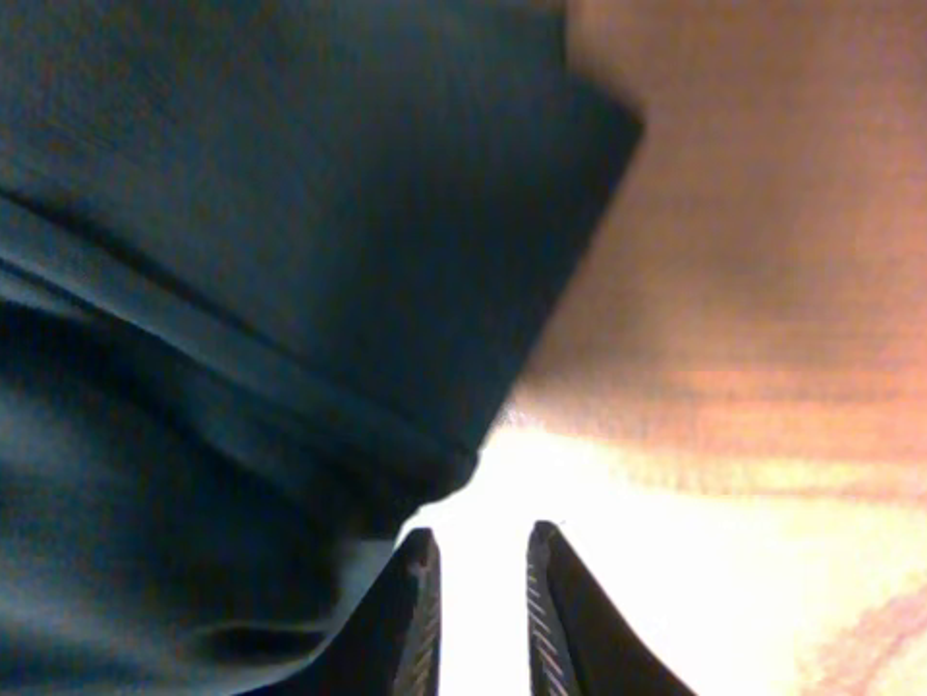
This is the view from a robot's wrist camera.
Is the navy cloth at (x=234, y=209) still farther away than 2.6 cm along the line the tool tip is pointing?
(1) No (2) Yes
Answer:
(2) Yes
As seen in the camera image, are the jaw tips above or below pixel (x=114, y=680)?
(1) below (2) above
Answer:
(2) above
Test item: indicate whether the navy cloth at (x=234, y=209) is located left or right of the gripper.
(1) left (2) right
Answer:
(1) left
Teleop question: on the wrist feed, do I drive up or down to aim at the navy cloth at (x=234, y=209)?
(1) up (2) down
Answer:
(1) up
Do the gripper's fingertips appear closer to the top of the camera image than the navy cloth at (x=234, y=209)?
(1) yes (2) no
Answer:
(2) no
